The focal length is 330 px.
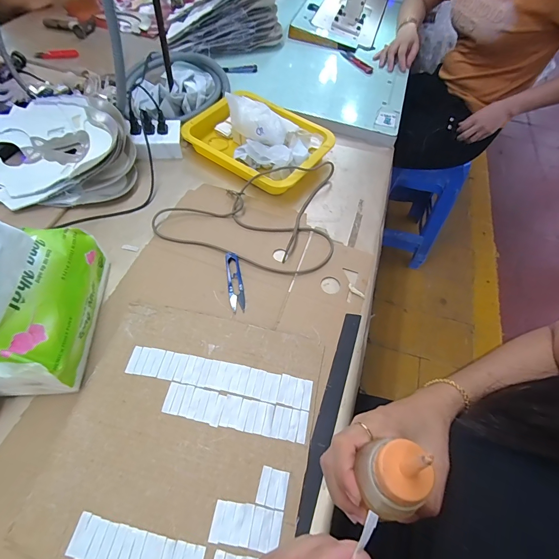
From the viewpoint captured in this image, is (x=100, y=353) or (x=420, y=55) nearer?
(x=100, y=353)

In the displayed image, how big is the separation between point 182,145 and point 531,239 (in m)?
1.682

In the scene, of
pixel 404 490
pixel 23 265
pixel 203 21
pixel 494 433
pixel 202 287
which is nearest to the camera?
pixel 404 490

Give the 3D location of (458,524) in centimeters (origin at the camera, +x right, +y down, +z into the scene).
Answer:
(12.4, 17.1, 23.2)

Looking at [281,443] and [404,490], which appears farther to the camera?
[281,443]

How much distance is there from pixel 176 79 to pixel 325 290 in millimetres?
517

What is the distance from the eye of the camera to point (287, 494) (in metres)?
0.364

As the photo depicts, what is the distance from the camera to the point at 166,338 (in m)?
0.451

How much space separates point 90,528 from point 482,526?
357mm

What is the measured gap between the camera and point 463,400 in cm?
31.1

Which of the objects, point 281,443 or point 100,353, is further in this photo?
point 100,353

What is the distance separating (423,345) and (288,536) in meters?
1.044

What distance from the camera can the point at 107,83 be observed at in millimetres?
700

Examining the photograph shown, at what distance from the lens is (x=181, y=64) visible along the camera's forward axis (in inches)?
29.87

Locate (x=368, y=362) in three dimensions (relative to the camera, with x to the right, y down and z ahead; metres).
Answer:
(0.322, 0.304, 1.213)

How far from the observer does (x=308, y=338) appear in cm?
46.5

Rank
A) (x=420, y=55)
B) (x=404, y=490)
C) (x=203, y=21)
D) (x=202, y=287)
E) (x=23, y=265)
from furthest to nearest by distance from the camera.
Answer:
(x=420, y=55), (x=203, y=21), (x=202, y=287), (x=23, y=265), (x=404, y=490)

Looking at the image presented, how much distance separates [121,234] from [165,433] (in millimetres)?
322

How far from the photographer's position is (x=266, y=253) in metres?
0.541

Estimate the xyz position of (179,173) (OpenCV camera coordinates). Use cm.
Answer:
(-18.7, -19.9, 62.4)

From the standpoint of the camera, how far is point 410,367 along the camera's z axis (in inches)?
47.35

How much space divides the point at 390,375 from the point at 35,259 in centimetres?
112.2

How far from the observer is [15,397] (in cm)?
40.3
